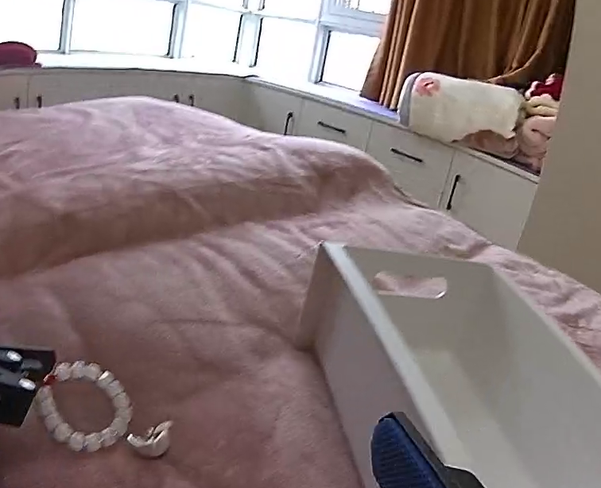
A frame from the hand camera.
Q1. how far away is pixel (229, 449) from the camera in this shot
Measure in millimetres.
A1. around 287 millimetres

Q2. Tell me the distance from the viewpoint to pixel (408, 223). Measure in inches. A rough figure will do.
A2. around 30 inches

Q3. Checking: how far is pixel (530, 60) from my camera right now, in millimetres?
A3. around 1729 millimetres

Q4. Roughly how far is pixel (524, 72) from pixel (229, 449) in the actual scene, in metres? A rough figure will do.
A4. around 1.95 metres

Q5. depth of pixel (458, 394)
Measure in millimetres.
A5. around 415 millimetres

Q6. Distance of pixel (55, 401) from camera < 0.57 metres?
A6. yes

